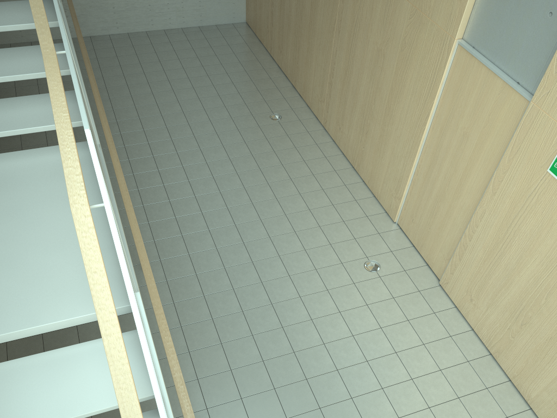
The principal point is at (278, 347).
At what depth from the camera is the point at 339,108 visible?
6.25 m

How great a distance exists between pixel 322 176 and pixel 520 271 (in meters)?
3.09

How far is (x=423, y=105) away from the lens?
15.3 ft

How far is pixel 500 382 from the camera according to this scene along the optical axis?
4.48 m

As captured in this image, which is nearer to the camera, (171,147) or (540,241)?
(540,241)

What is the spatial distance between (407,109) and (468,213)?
1.37 meters

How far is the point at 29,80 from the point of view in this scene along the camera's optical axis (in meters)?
7.12

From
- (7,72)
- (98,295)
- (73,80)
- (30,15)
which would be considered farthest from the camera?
(30,15)

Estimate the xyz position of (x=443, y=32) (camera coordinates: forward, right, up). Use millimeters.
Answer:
(4150, 1478, 2827)

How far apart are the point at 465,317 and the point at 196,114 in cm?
488

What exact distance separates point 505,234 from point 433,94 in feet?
5.17

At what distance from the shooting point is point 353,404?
4253mm

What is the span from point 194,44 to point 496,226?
22.1 feet

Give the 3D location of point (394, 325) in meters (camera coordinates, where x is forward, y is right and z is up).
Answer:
(4.80, 1.20, 0.22)

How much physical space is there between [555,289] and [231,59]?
6.81 m

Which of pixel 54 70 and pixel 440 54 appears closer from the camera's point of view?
pixel 54 70

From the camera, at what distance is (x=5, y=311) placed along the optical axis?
2.68m

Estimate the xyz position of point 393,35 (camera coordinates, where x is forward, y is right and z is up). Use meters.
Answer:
(4.81, 1.19, 3.25)

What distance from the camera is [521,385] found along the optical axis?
4.37 meters

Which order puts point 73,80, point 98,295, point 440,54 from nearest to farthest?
point 98,295 → point 73,80 → point 440,54

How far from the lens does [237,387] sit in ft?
14.0

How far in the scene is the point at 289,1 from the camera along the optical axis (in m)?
6.85

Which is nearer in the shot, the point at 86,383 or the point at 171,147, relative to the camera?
the point at 86,383
